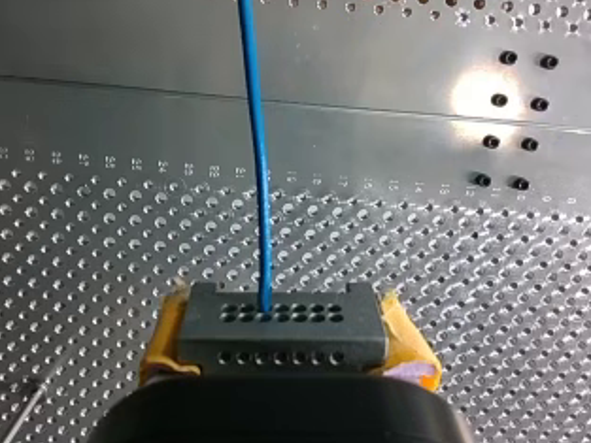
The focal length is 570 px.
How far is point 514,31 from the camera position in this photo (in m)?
0.418

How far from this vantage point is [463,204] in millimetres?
453

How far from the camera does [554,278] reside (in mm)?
477

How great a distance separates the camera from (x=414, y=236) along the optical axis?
0.459 meters

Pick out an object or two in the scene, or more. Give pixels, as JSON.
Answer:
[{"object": "cable", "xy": [255, 136]}]

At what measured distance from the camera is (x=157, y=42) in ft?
1.336

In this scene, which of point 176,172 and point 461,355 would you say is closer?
point 176,172

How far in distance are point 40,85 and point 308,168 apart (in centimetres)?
20.7

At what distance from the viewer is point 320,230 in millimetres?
454

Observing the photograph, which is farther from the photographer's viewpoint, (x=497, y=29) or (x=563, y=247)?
(x=563, y=247)

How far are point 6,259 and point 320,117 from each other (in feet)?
0.900

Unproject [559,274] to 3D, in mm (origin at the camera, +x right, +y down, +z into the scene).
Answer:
(215, 43, 475)

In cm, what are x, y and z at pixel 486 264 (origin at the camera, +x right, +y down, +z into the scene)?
(15.5, 3.5, 46.9)

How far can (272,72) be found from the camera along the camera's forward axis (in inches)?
16.43

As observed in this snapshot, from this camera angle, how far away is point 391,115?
0.431 m

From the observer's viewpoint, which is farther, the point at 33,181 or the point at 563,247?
the point at 563,247

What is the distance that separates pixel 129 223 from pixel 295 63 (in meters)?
0.178

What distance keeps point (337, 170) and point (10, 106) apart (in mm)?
248
